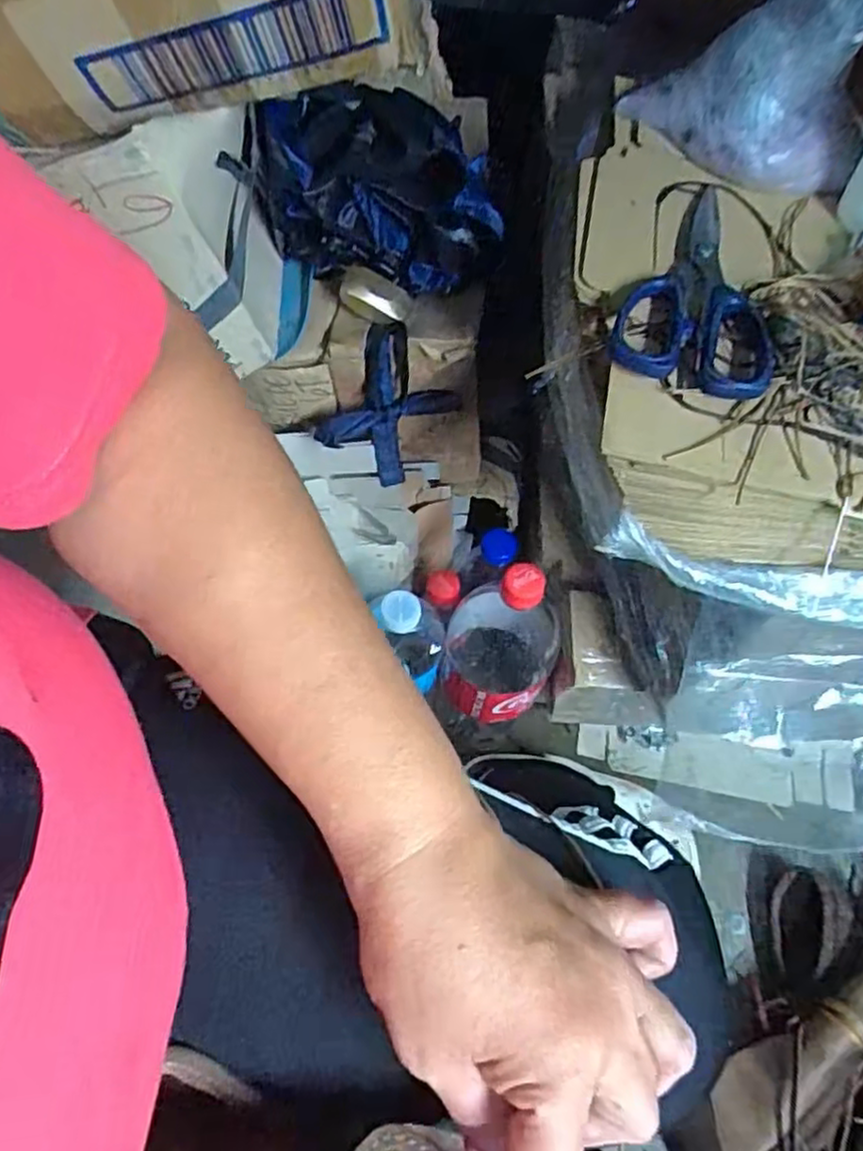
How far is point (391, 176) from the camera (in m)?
0.457
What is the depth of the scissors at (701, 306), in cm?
38.7
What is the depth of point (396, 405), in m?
0.511
